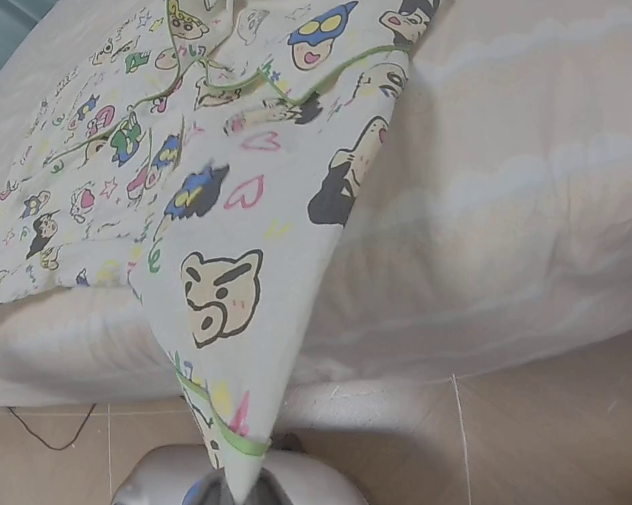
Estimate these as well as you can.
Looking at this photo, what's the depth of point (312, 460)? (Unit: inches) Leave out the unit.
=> 13.5
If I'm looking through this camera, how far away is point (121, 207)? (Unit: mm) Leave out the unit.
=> 257
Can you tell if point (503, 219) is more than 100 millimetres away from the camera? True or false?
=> True
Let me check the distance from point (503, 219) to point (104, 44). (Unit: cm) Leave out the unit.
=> 56.7
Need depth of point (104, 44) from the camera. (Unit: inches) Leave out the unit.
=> 16.9
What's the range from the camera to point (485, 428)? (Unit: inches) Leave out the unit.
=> 18.5
